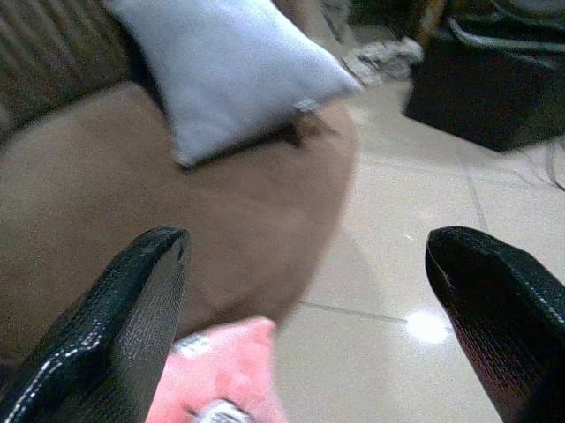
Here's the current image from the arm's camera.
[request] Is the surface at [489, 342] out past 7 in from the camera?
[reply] No
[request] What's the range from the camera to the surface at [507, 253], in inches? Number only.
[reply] 2.9
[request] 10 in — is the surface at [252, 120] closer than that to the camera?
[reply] No
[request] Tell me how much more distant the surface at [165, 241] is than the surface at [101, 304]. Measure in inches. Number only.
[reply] 0.9
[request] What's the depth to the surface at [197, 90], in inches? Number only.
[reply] 18.8
